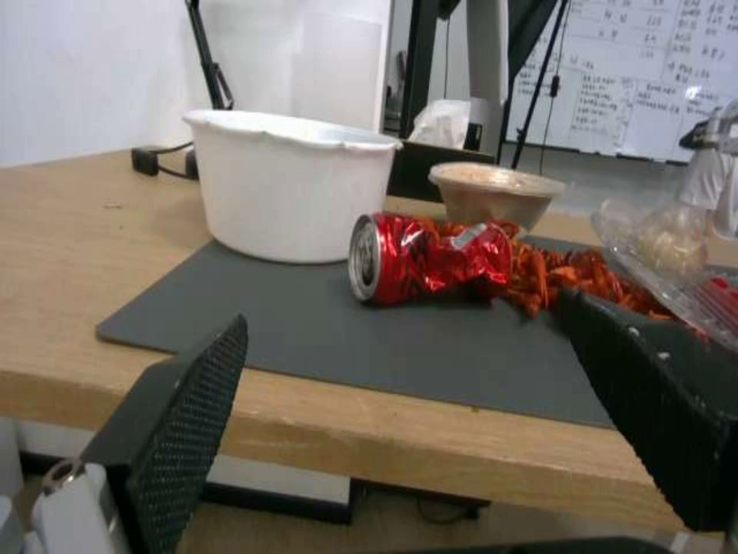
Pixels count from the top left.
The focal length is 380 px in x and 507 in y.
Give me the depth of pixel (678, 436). Close to 7.6 centimetres.
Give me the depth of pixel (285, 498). Close to 108.8 centimetres.
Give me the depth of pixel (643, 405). Close to 8.6 centimetres.
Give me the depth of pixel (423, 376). Close to 22.3 centimetres.
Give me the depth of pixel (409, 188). Close to 69.0 centimetres.
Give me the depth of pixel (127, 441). Close to 7.0 centimetres.
